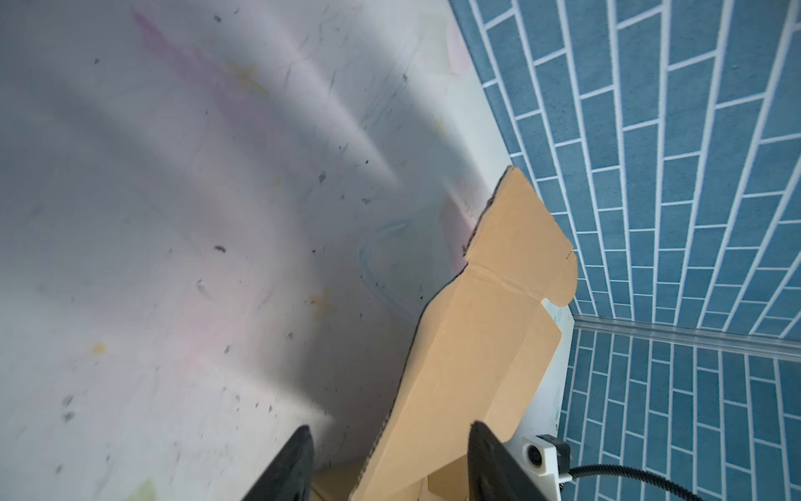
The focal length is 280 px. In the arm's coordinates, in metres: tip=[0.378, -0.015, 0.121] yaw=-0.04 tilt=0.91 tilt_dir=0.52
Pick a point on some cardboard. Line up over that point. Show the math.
Cardboard: at (488, 336)
Where the gripper would land: (249, 361)
Error right in the picture ~ 0.116 m
Error up in the picture ~ 0.008 m
Picture right, in the arm's axes = (cos(yaw), sin(yaw)) = (cos(-0.04), sin(-0.04)) = (0.999, -0.040)
Picture up, in the arm's axes = (-sin(yaw), cos(yaw)) = (0.040, 0.999)
Move = error right * picture right + error up * picture up = 0.116 * (0.999, -0.040) + 0.008 * (0.040, 0.999) = (0.116, 0.003) m
New position = tip + move = (0.378, -0.015) + (0.116, 0.003) = (0.494, -0.012) m
Length of the move = sqrt(0.116**2 + 0.003**2) = 0.116 m
Already lined up (within 0.02 m)? 0.116 >= 0.02, so no
